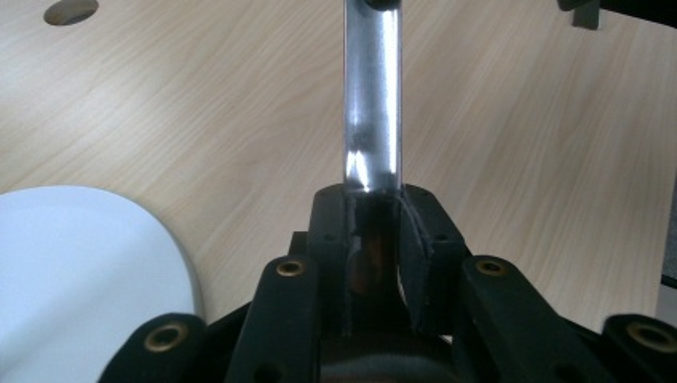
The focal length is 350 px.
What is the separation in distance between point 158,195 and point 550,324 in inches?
8.96

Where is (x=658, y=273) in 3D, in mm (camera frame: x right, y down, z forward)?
(176, 45, 189)

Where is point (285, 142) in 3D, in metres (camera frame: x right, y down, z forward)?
(-0.038, -0.035, 0.245)

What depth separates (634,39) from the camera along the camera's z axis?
29.3 centimetres

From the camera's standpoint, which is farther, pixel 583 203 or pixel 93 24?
pixel 93 24

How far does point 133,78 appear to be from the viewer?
283 millimetres

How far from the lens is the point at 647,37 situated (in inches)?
11.55

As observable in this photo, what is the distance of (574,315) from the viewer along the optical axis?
179 mm

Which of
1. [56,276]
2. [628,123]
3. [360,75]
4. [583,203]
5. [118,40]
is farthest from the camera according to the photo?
[118,40]

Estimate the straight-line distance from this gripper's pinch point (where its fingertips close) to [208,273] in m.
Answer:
0.125

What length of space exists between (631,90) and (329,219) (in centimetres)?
30.2

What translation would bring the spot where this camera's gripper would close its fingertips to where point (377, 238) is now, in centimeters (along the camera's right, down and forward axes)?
(0.0, 0.4, -2.5)

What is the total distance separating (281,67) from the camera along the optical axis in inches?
11.22

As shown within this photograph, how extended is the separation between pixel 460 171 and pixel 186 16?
288 mm

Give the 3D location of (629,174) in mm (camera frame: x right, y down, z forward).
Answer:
(189, -11, 223)

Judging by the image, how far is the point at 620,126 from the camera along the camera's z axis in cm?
24.4

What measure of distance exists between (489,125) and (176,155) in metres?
0.223

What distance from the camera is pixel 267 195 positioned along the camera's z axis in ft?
0.730

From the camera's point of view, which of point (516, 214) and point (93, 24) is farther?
point (93, 24)

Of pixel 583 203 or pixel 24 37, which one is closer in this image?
pixel 583 203

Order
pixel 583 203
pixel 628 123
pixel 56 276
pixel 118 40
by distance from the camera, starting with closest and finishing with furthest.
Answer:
1. pixel 56 276
2. pixel 583 203
3. pixel 628 123
4. pixel 118 40

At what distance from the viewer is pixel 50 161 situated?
24.1 centimetres

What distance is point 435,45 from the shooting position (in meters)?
0.296

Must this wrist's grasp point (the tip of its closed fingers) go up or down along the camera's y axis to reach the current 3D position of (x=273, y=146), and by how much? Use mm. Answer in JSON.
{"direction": "up", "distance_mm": 40}

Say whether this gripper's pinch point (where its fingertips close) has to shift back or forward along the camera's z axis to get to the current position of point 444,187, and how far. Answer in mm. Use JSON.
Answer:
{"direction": "forward", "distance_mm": 109}

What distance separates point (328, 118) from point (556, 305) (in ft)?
0.600

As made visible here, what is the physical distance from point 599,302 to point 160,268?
23.6 centimetres
